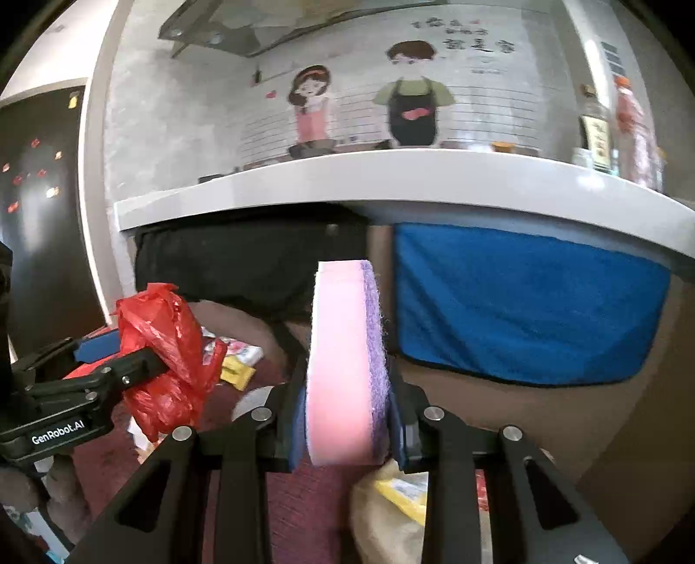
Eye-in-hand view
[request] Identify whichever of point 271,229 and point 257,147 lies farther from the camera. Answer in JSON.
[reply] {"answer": "point 257,147"}
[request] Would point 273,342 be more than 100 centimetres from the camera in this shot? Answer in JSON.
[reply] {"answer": false}
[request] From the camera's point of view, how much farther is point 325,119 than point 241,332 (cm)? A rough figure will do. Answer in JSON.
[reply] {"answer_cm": 32}
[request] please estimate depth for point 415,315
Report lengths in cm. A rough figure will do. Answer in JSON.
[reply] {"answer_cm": 30}
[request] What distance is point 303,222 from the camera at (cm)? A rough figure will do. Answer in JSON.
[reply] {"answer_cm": 34}
